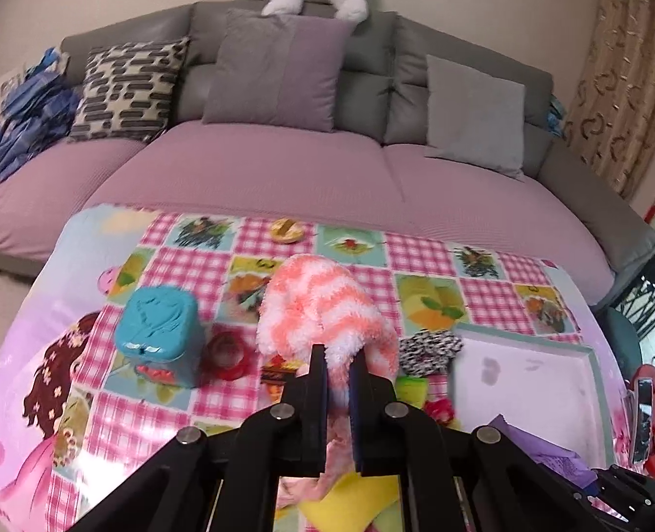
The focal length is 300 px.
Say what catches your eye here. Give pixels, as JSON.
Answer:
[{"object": "desk", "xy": [66, 380]}]

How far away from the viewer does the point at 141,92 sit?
2.337 ft

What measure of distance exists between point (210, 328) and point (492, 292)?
0.45 m

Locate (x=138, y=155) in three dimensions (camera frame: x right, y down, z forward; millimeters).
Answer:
(-524, -310, 671)

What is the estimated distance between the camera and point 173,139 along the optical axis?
0.76 m

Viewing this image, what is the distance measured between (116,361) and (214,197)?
1.235 feet

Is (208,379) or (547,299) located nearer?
(208,379)

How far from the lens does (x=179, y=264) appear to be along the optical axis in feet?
1.34

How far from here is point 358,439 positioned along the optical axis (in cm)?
6.9

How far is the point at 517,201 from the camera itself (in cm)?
77.0

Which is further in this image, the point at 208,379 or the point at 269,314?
the point at 208,379

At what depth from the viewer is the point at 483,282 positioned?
479 mm

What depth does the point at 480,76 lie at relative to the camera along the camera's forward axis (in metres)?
0.81

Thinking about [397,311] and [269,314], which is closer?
[269,314]

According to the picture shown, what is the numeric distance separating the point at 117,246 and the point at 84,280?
8.5 centimetres

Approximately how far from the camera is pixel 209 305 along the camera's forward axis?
370mm

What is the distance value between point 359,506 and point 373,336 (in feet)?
0.63

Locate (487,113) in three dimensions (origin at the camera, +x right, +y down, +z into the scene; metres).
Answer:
(0.547, -0.533, 0.833)
